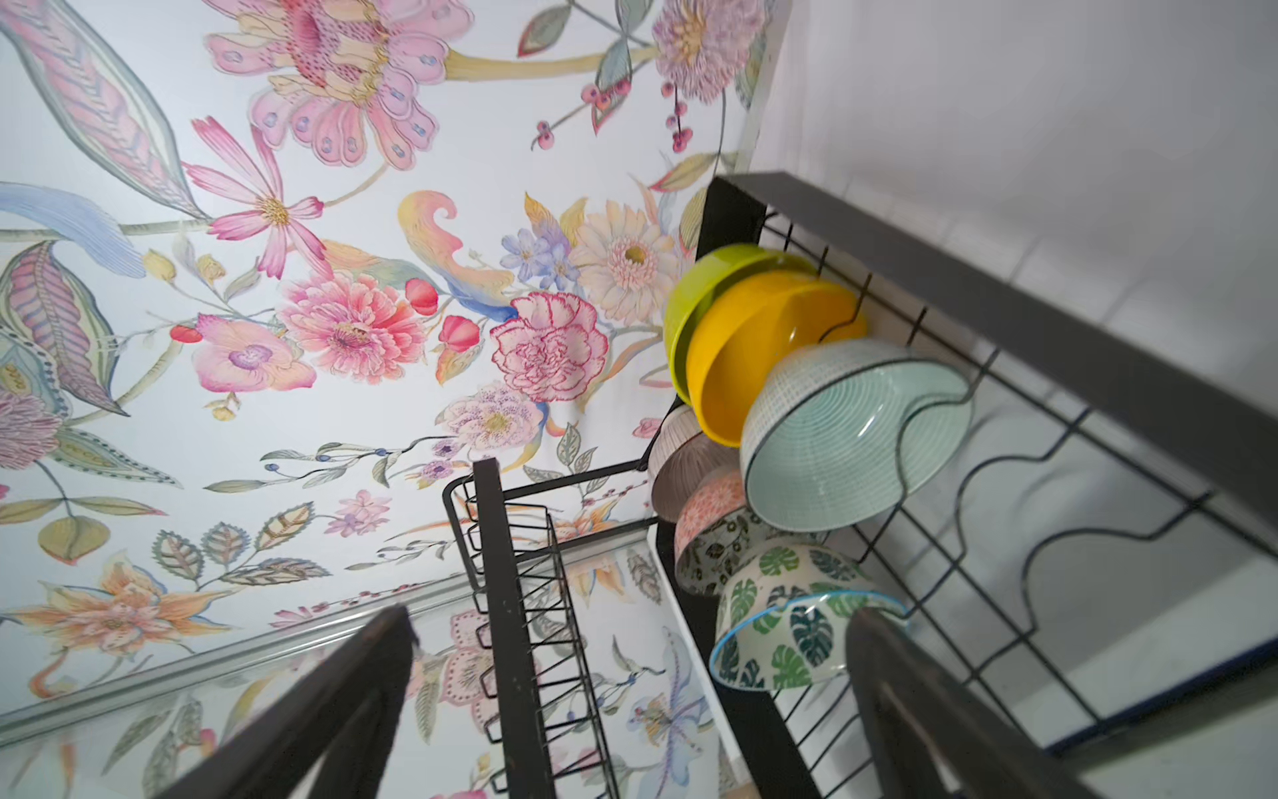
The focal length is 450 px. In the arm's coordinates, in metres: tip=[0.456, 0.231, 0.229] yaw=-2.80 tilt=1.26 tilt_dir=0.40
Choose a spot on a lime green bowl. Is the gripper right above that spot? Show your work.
Lime green bowl: pixel (734, 262)
Where the gripper would land: (1207, 435)
Gap right in the picture: about -0.169 m
Gap up in the picture: about 0.019 m
Picture right, in the arm's axes = (cos(yaw), sin(yaw)) = (cos(-2.80), sin(-2.80)) = (-0.942, -0.335)
Picture up, in the arm's axes = (-sin(yaw), cos(yaw)) = (0.335, -0.942)
Move = gap right * picture right + gap up * picture up = -0.169 * (-0.942, -0.335) + 0.019 * (0.335, -0.942) = (0.166, 0.039) m
Goal = tip + move = (0.456, 0.231) + (0.166, 0.039) = (0.622, 0.270) m
Distance to move = sqrt(0.166^2 + 0.039^2) = 0.171 m
Lined up (within 0.02 m)? 0.171 >= 0.02, so no
